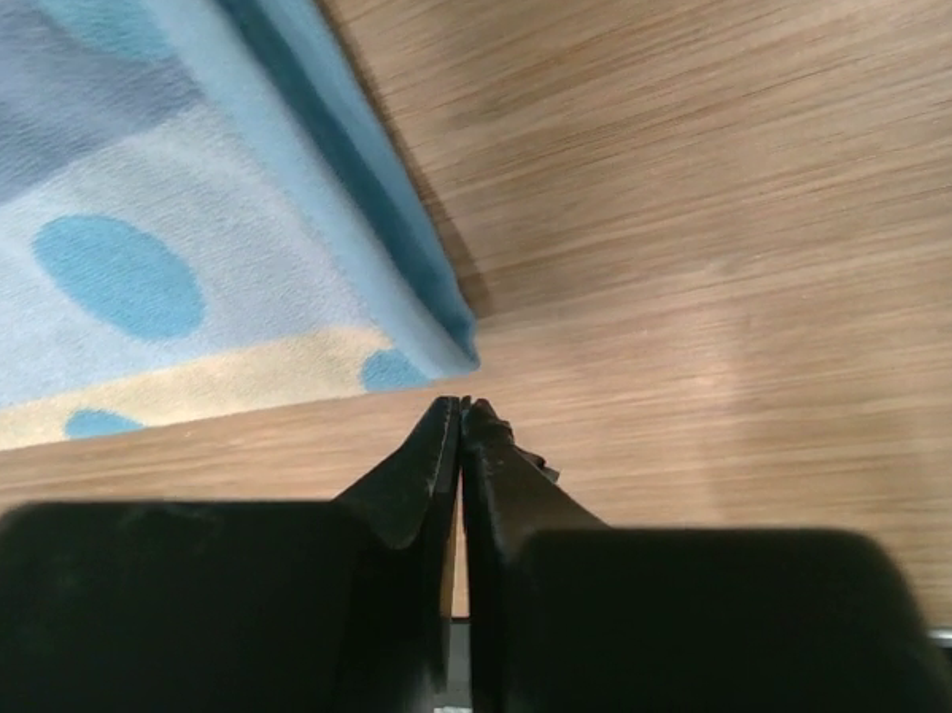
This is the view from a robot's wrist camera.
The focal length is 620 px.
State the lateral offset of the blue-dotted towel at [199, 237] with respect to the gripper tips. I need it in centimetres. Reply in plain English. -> It's 6.7 cm left.
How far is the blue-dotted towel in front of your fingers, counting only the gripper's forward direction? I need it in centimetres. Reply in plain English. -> Estimated 3.9 cm.
